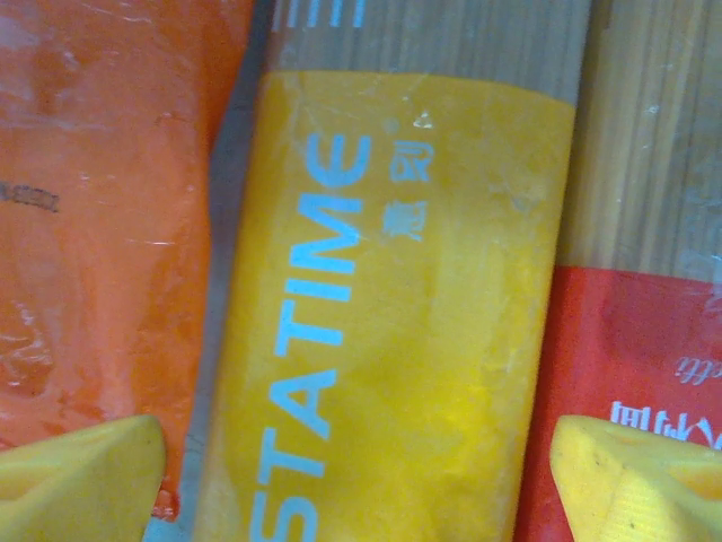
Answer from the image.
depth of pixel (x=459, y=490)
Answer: 10 cm.
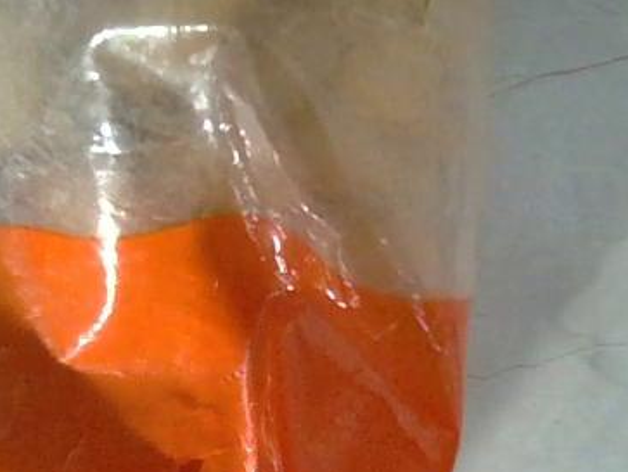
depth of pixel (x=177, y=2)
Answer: 11 cm.
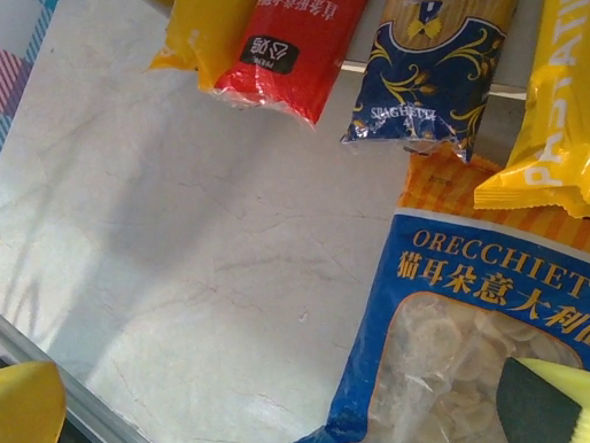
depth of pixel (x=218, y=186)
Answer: 42 cm.
